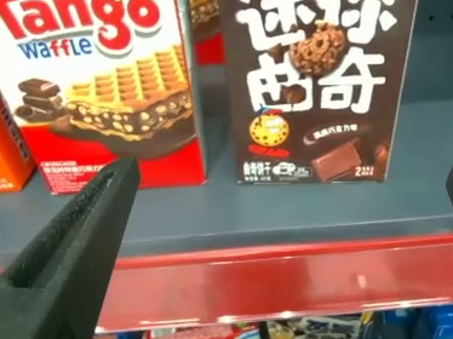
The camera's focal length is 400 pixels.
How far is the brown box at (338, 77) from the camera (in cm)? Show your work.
Physical size ≈ 8.5 cm
Opposite edges: (228, 77), (402, 77)
Size in the image = 402 − 228 = 174 px
Distance = focal length × physical size ÷ size in the image = 400 × 8.5 ÷ 174 = 19.5 cm
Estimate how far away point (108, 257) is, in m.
0.10
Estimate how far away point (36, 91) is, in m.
0.19
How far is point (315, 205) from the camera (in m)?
0.22
